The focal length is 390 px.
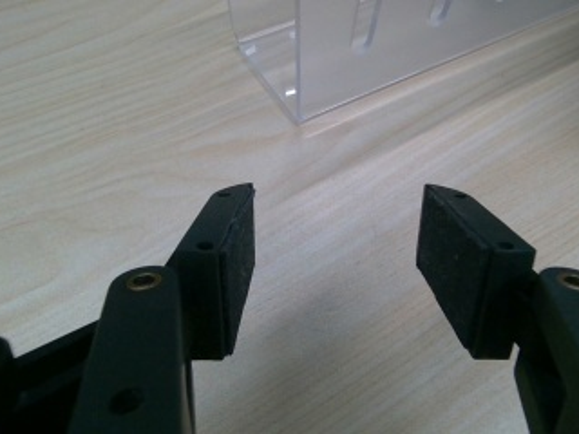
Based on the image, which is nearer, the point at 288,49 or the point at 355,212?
the point at 355,212

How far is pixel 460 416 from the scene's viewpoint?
0.372 feet

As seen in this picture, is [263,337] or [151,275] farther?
[263,337]

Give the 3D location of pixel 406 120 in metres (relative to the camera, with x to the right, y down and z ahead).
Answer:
(0.053, -0.044, 0.175)

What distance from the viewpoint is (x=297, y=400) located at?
0.387 ft

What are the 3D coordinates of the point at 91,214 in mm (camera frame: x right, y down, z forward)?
(-75, -1, 155)

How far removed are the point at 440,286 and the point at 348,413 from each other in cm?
5.1

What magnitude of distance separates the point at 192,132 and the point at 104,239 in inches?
2.29

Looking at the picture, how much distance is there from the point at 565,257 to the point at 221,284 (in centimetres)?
13.0

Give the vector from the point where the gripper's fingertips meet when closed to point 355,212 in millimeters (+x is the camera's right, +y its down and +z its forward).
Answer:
(9, -4, 40)

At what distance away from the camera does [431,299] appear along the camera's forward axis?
13.2 centimetres

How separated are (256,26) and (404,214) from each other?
0.13 m

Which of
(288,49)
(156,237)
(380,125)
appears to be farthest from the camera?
(288,49)

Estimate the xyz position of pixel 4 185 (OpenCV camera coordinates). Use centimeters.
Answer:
(-11.3, -1.3, 16.3)

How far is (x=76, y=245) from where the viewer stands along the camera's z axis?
148 mm

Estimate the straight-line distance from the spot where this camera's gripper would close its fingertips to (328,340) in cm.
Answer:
4.1

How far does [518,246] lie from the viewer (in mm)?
71

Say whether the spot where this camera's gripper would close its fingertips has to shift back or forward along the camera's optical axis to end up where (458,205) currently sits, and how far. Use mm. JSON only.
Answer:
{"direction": "back", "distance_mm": 23}

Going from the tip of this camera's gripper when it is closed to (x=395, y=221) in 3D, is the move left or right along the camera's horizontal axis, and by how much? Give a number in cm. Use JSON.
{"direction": "right", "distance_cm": 2.4}

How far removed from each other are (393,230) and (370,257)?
15 mm

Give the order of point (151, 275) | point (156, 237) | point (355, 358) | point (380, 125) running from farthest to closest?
point (380, 125) → point (156, 237) → point (355, 358) → point (151, 275)

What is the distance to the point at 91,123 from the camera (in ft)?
0.59

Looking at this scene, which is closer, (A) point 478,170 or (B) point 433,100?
(A) point 478,170

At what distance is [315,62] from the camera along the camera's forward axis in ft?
0.49

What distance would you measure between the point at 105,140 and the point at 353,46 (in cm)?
11.2

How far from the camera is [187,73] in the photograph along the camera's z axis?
195 millimetres

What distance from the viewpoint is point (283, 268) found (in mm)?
140
